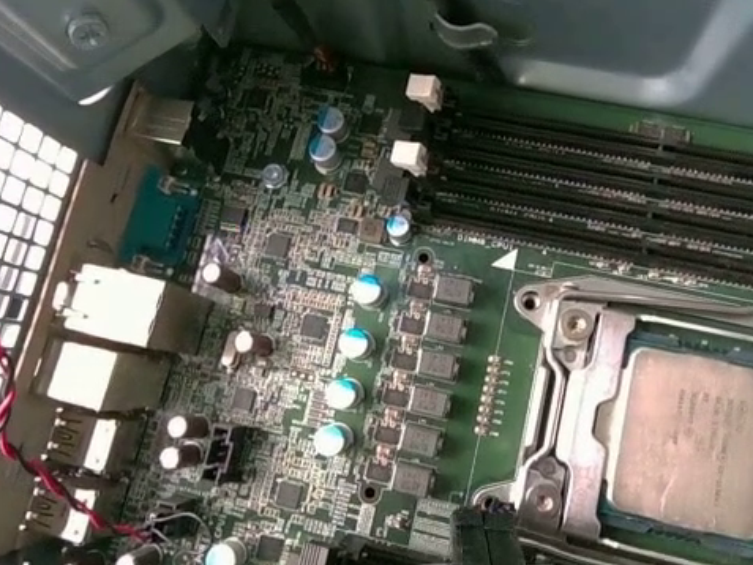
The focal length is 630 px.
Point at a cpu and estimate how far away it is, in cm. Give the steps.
Location: (700, 439)
Endpoints: (679, 528), (706, 356)
Size in the image = sqrt((706 - 679)**2 + (528 - 356)**2) = 174 px
Actual size ~ 4.3 cm
Depth = focal length * actual size / size in the image = 630 * 4.3 / 174 = 15.6 cm
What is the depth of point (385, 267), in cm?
18.0
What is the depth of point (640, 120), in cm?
18.3
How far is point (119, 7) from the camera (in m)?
0.126
